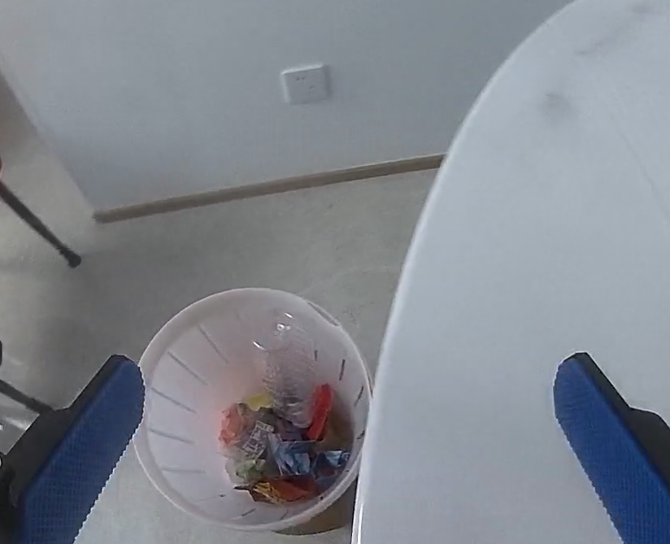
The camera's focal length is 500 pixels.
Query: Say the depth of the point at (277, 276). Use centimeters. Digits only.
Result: 112.7
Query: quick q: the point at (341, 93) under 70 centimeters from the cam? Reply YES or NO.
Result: NO.
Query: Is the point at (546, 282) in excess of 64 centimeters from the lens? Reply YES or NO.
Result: NO.
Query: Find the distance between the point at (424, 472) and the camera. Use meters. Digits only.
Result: 0.220
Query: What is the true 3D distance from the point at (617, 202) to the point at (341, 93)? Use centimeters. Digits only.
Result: 80.7
